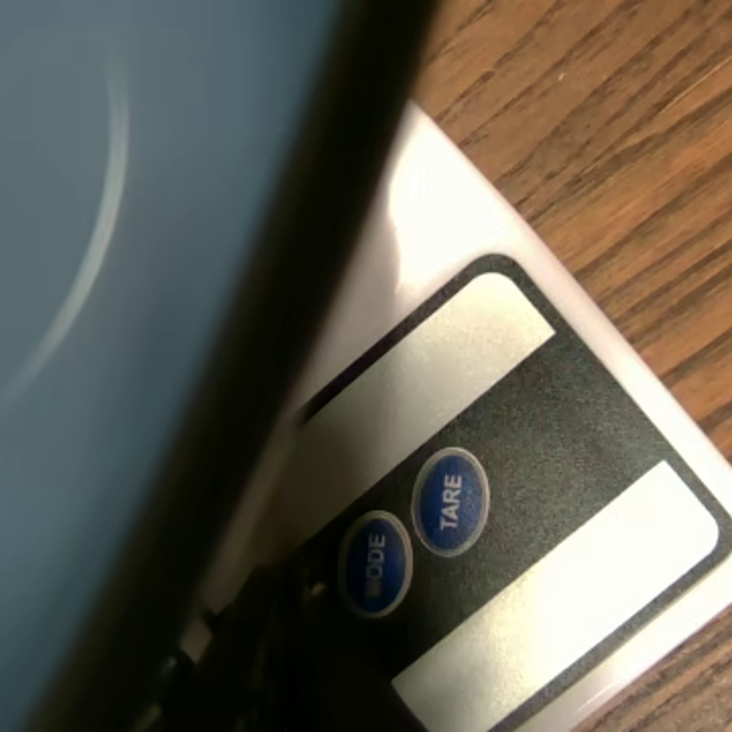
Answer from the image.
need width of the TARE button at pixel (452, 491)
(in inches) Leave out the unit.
0.4
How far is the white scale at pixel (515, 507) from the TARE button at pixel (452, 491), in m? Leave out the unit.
0.009
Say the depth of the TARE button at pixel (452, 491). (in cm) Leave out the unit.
9.5
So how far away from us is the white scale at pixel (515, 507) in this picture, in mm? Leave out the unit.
94
